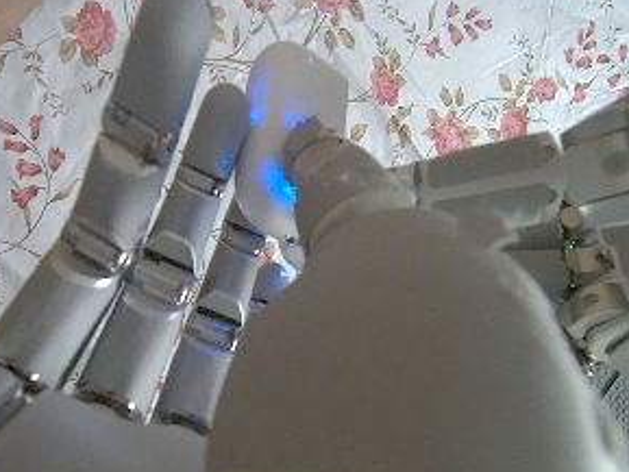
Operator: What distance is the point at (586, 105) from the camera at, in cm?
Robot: 81.7 cm
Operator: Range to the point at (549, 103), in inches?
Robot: 31.2 in
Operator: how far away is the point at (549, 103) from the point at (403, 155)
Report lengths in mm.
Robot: 238 mm
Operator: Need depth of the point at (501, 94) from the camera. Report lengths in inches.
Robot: 30.0 in
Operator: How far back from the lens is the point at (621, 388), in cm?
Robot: 152.8 cm
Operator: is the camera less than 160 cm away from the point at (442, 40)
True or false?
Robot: true
